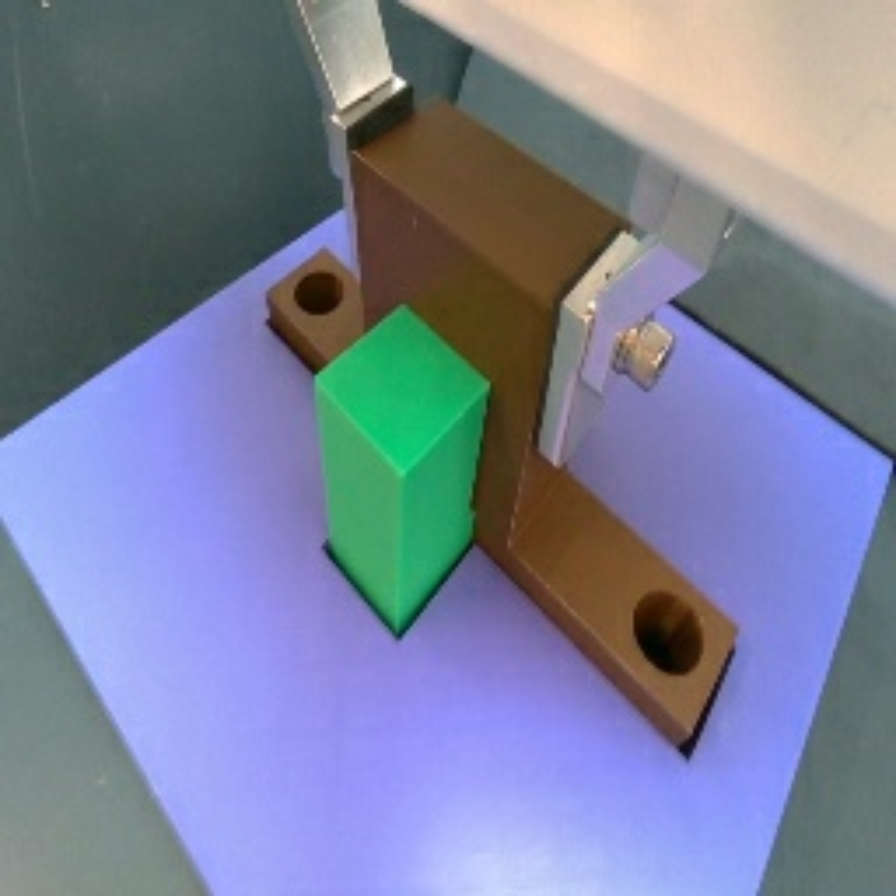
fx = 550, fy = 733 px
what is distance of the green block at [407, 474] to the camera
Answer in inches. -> Approx. 4.7in
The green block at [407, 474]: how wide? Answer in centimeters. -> Approx. 4.0cm
